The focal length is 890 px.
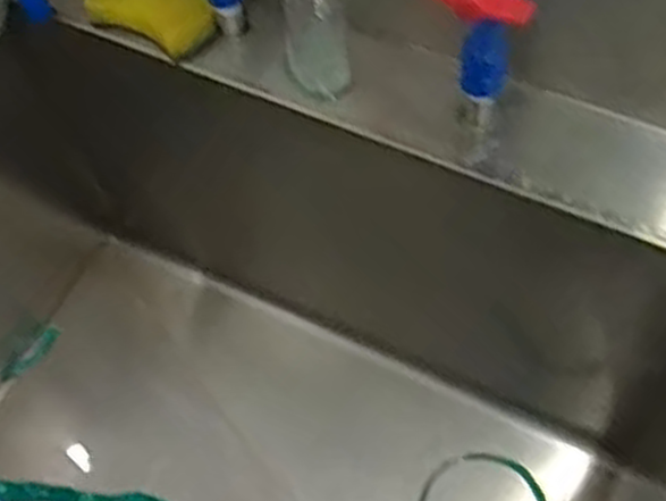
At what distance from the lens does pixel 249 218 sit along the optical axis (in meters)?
1.119

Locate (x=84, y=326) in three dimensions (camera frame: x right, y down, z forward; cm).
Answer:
(-27.6, 8.4, 100.3)

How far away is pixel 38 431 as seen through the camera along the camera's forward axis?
3.167ft

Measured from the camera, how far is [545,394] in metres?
1.078

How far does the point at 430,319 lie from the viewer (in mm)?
1152

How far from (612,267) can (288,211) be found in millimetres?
397

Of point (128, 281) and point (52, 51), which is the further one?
point (128, 281)

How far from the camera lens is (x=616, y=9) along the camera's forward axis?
1.747 ft

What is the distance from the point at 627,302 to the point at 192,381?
0.499 meters

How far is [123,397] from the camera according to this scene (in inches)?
39.30

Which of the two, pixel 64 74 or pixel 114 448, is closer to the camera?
pixel 64 74

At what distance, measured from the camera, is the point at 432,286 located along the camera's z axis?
1.142 metres

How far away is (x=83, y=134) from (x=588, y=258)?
588mm

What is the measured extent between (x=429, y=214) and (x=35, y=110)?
484 mm

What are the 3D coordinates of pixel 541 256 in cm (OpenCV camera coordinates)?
(25.1, 0.6, 107.0)

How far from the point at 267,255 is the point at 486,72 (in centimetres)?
61.7

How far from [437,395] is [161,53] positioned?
0.496 metres

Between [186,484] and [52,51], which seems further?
[186,484]

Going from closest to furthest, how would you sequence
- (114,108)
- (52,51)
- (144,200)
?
1. (52,51)
2. (114,108)
3. (144,200)

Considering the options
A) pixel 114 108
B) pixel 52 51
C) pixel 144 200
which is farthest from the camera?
pixel 144 200

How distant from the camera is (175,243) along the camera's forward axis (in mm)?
1107

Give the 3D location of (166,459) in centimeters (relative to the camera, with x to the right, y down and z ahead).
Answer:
(-18.1, 22.5, 98.7)

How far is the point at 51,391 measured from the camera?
978 mm
